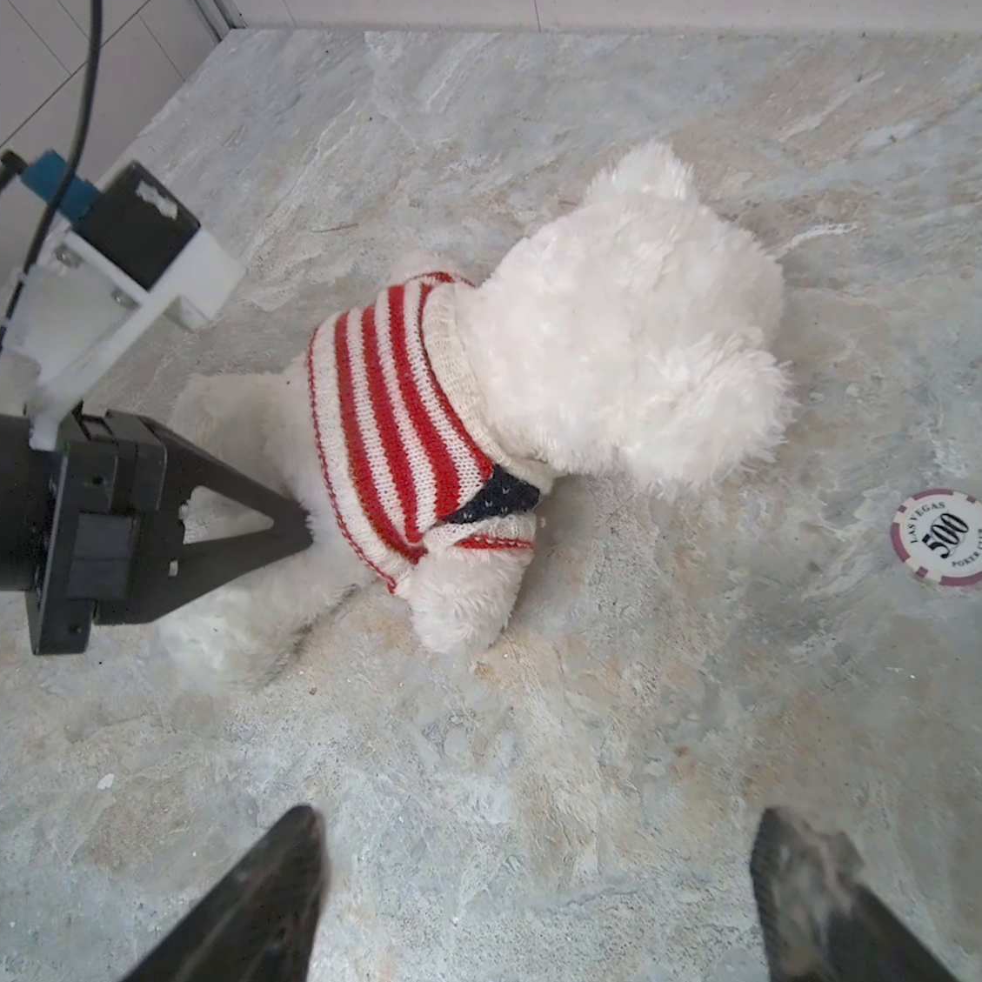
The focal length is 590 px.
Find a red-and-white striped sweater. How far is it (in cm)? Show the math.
Pixel: (427, 485)
Opposite edges: (353, 309), (469, 548)
Size in pixels = sqrt((469 - 353)^2 + (548 - 309)^2) = 266 px
Physical size: about 11.3 cm
Depth = focal length * physical size / size in pixels = 590 * 11.3 / 266 = 25.1 cm
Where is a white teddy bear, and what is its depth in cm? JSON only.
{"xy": [600, 363], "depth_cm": 20.9}
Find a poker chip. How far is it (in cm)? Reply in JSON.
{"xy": [949, 537], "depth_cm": 24.4}
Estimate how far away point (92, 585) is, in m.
0.19
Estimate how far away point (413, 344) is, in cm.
24.3
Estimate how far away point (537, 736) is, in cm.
25.6
